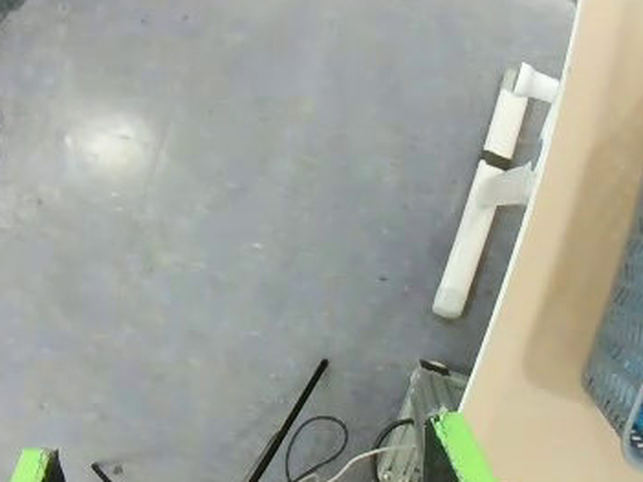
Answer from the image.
What distance separates the spot at [299, 310] from the camera?
4.5 feet

Compute the depth of the spot at [550, 72] in camera coordinates.
4.3 feet

What's the depth to the spot at [15, 279]?
4.7 feet

